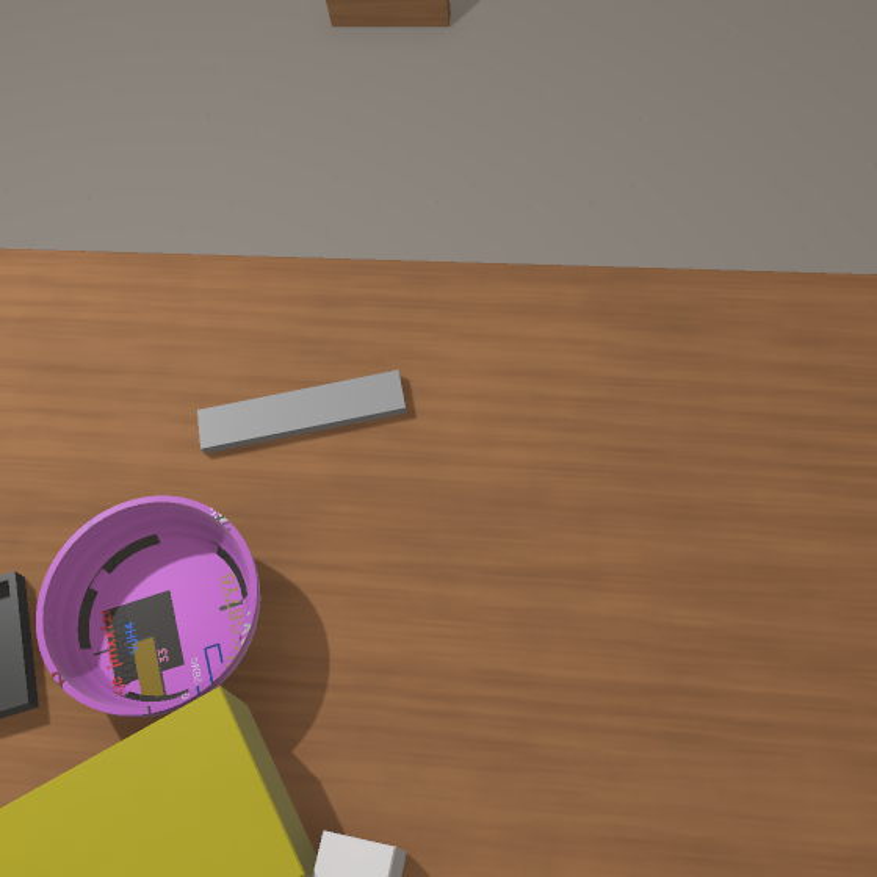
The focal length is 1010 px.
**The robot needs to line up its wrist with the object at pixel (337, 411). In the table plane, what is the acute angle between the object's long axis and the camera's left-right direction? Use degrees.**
about 10 deg

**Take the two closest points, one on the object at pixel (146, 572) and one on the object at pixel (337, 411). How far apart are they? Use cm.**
about 5 cm

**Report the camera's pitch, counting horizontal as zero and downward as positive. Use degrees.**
about 65 deg

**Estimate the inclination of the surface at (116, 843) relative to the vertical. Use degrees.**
about 90 deg

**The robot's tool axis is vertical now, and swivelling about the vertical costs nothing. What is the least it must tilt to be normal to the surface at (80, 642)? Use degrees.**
about 54 deg

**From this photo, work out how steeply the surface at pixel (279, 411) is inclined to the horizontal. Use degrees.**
about 0 deg

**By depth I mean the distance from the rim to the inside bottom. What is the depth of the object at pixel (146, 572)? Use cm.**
about 3 cm

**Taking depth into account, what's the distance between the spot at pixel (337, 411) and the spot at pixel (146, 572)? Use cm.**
about 13 cm

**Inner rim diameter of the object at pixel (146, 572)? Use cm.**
about 10 cm

